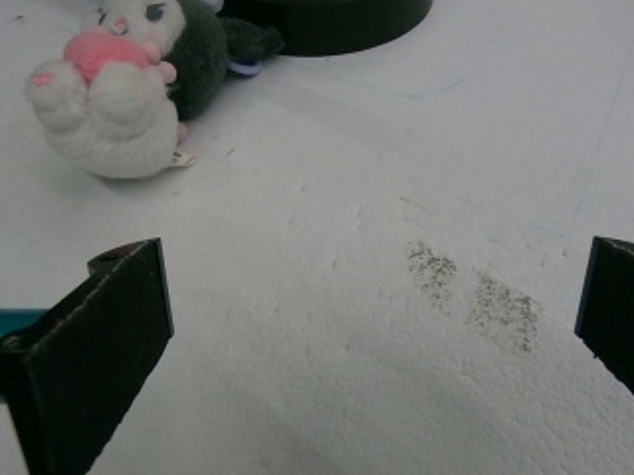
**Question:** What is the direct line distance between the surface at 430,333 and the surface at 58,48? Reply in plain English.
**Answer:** The vector from the surface at 430,333 to the surface at 58,48 has a length of 28.5 cm.

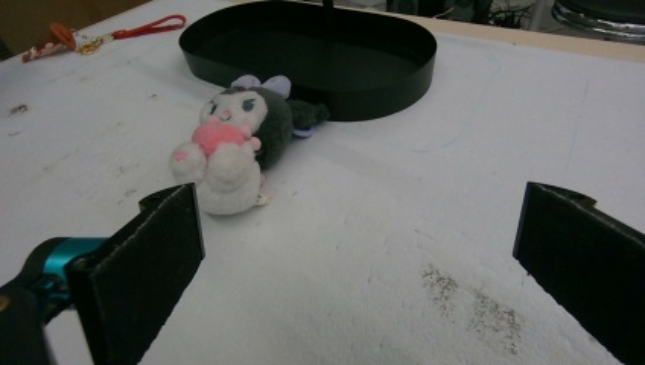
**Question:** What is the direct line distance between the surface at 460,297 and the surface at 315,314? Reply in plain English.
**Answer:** The vector from the surface at 460,297 to the surface at 315,314 has a length of 7.4 cm.

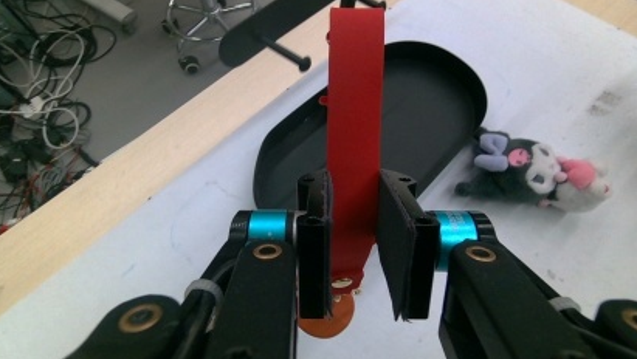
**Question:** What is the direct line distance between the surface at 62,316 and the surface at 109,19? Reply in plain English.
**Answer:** The vector from the surface at 62,316 to the surface at 109,19 has a length of 146.0 cm.

